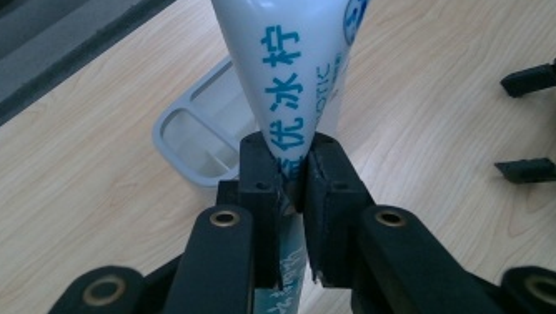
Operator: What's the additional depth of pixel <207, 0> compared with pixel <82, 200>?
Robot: ~12.6 cm.
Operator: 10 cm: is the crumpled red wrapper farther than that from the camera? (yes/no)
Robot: Crumpled red wrapper not found.
